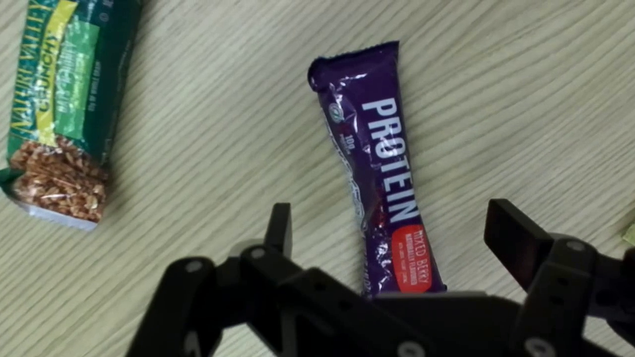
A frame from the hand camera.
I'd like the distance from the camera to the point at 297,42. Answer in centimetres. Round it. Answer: Roughly 18 cm from the viewpoint.
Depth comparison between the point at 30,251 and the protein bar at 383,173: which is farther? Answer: The point at 30,251 is more distant.
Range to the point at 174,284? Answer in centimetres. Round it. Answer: The point at 174,284 sits about 10 cm away.
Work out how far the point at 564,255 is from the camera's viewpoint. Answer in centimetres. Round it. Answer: It's 11 cm away.
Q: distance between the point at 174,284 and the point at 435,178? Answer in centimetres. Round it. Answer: Best guess: 14 cm.
